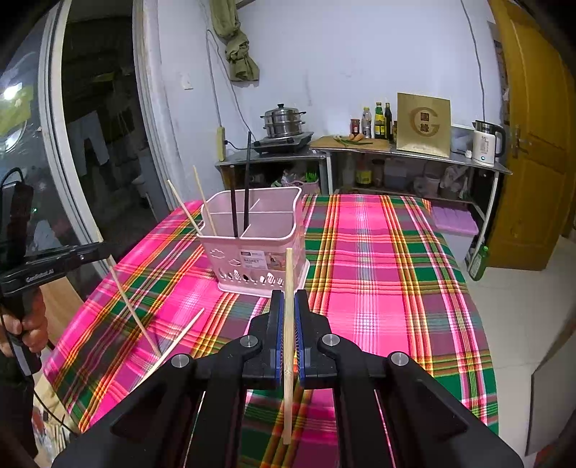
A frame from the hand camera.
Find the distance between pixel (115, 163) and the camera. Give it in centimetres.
About 207.4 centimetres
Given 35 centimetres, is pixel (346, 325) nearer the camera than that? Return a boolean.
True
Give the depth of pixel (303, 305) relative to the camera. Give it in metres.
About 0.104 metres
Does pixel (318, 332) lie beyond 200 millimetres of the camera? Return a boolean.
False
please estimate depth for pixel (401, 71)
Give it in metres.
About 0.986 metres
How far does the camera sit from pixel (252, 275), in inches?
About 12.7 inches
